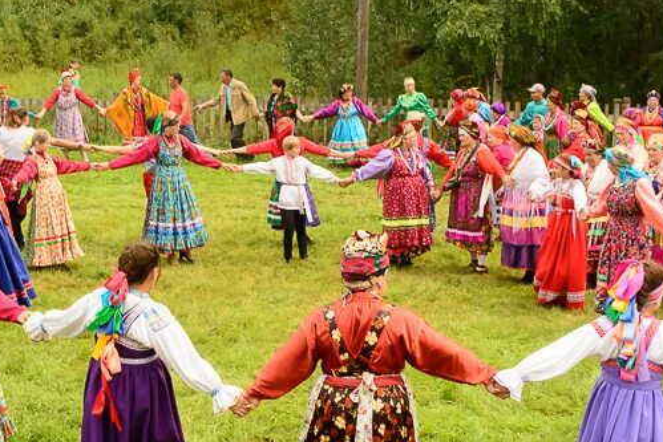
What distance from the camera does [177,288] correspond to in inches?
462

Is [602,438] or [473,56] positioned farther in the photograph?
[473,56]

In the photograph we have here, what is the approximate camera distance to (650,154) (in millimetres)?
11397

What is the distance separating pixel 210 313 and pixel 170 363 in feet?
16.0

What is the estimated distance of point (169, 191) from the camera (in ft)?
41.2

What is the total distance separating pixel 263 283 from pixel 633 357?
22.8 ft

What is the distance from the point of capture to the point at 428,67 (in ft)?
86.3

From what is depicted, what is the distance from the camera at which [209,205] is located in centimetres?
1688

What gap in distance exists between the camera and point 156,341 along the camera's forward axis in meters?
5.87

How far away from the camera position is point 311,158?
21.5 metres

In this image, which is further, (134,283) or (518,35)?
(518,35)

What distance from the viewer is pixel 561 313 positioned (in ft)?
37.3

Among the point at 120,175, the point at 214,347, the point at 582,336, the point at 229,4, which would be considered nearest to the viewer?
the point at 582,336

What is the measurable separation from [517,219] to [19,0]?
27283 millimetres

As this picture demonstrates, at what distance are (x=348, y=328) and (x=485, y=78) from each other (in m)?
20.8

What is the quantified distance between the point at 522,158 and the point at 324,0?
41.9 feet

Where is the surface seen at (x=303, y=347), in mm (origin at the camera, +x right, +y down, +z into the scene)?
(-151, 644, 5498)

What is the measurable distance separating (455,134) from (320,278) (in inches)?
352

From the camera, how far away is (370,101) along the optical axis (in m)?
24.3

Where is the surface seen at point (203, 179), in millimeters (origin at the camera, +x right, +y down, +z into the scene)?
(-2329, -752, 19241)

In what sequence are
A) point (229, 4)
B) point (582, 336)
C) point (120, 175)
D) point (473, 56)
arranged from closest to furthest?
point (582, 336)
point (120, 175)
point (473, 56)
point (229, 4)

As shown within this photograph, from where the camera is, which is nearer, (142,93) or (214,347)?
(214,347)

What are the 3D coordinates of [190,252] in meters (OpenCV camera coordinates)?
(-1.78, 0.40, 13.35)
